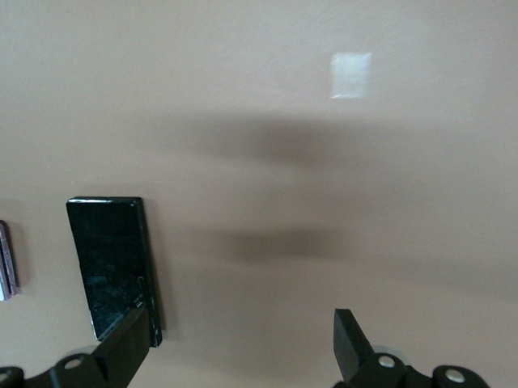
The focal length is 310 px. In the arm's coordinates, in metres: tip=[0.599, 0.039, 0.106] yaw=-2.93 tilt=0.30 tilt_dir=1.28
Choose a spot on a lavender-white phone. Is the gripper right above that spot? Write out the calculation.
Lavender-white phone: at (5, 261)
Spot straight below the gripper: (268, 224)
Offset right in the image ≈ -0.269 m
Offset up in the image ≈ -0.049 m
Image right, in the arm's axes = (cos(yaw), sin(yaw)) = (cos(-2.93), sin(-2.93)) = (-0.978, -0.210)
Image up, in the arm's axes = (-sin(yaw), cos(yaw)) = (0.210, -0.978)
Move = offset right × image right + offset up × image up = -0.269 × (-0.978, -0.210) + (-0.049) × (0.210, -0.978) = (0.253, 0.104) m
Target = tip + move = (0.599, 0.039) + (0.253, 0.104) = (0.852, 0.143) m
Length of the move = √(0.253² + 0.104²) = 0.274 m
Lined up (within 0.02 m)? 0.274 ≥ 0.02, so no
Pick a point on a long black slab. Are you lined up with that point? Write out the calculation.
Long black slab: at (113, 267)
Spot straight below the gripper: (268, 224)
Offset right in the image ≈ -0.149 m
Offset up in the image ≈ -0.048 m
Image right, in the arm's axes = (cos(yaw), sin(yaw)) = (cos(-2.93), sin(-2.93)) = (-0.978, -0.210)
Image up, in the arm's axes = (-sin(yaw), cos(yaw)) = (0.210, -0.978)
Move = offset right × image right + offset up × image up = -0.149 × (-0.978, -0.210) + (-0.048) × (0.210, -0.978) = (0.136, 0.078) m
Target = tip + move = (0.599, 0.039) + (0.136, 0.078) = (0.735, 0.117) m
Length of the move = √(0.136² + 0.078²) = 0.157 m
Lined up (within 0.02 m)? 0.157 ≥ 0.02, so no
